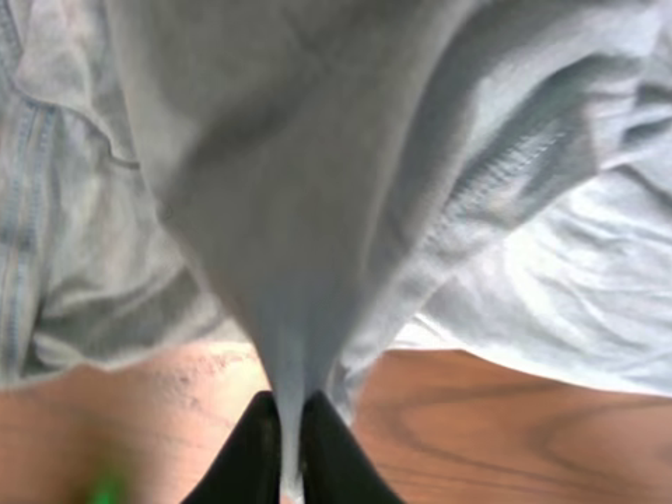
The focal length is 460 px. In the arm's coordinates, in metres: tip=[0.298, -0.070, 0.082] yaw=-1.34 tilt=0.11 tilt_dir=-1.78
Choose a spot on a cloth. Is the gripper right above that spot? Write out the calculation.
Cloth: pixel (276, 163)
Going straight down, the gripper lands at: (265, 234)
Error right in the picture ≈ 0.004 m
Error up in the picture ≈ 0.025 m
Picture right, in the arm's axes = (cos(yaw), sin(yaw)) = (cos(-1.34), sin(-1.34)) = (0.229, -0.973)
Picture up, in the arm's axes = (-sin(yaw), cos(yaw)) = (0.973, 0.229)
Move = error right · picture right + error up · picture up = 0.004 · (0.229, -0.973) + 0.025 · (0.973, 0.229) = (0.025, 0.002) m
Target = tip + move = (0.298, -0.070) + (0.025, 0.002) = (0.323, -0.068) m
Length of the move = √(0.025² + 0.002²) = 0.025 m
Lined up (within 0.02 m)? 0.025 ≥ 0.02, so no
